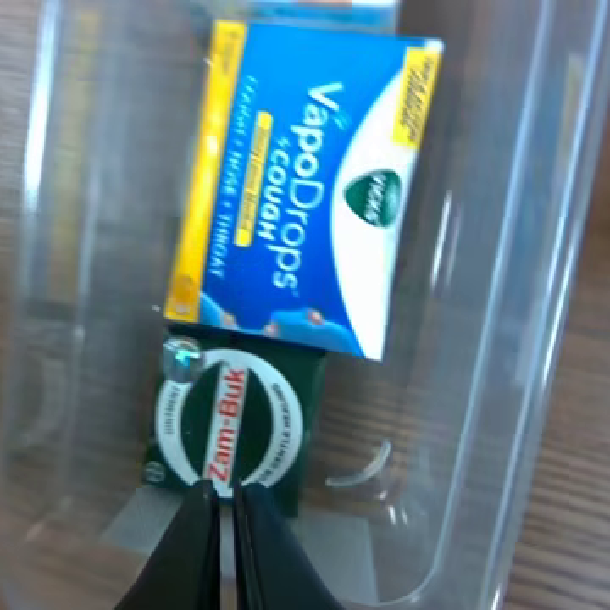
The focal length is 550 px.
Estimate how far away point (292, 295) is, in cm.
19.3
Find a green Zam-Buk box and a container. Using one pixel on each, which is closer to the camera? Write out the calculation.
Green Zam-Buk box: pixel (231, 432), depth ≈ 20.2 cm
Container: pixel (419, 468), depth ≈ 22.4 cm
Comparison: 20.2 < 22.4
Closer: green Zam-Buk box
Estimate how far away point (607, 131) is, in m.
0.209
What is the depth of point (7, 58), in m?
0.244
